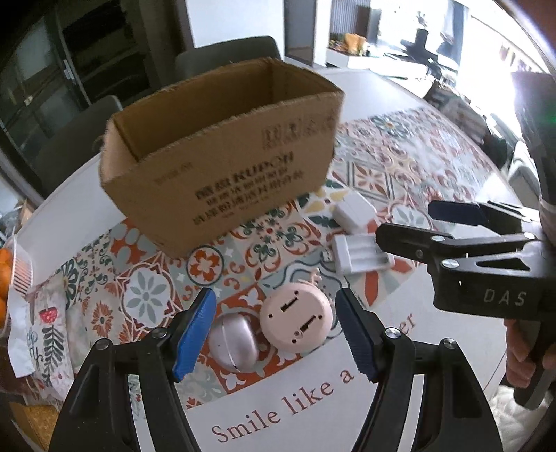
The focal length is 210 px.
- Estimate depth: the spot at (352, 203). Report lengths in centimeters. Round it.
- ~25 cm
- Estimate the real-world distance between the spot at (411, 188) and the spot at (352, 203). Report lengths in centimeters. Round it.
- ~15 cm
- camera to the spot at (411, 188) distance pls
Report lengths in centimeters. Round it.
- ~30 cm
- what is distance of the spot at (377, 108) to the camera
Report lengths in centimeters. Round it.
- ~42 cm
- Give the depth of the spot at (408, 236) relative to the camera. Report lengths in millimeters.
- ~103 mm
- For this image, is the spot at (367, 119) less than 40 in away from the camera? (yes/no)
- yes
